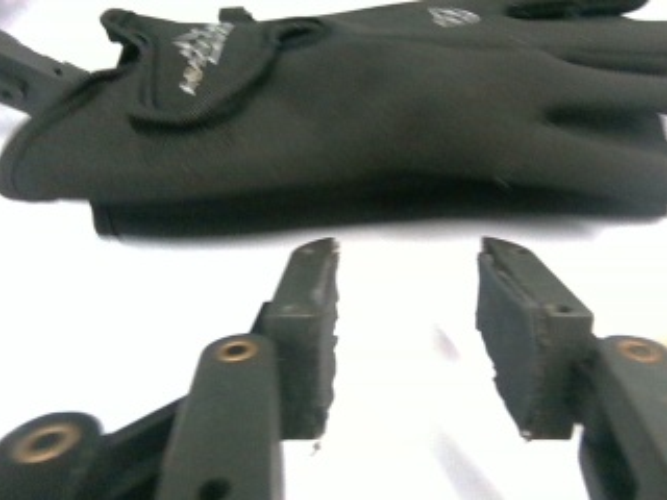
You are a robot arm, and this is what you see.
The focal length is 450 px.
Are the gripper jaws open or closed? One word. Open
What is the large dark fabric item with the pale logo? It is a black glove.
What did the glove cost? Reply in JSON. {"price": null, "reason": "can't tell from the photo"}
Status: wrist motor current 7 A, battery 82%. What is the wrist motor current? The wrist motor current is 7 A.
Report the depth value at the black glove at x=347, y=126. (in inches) Estimated at 5.4 inches.
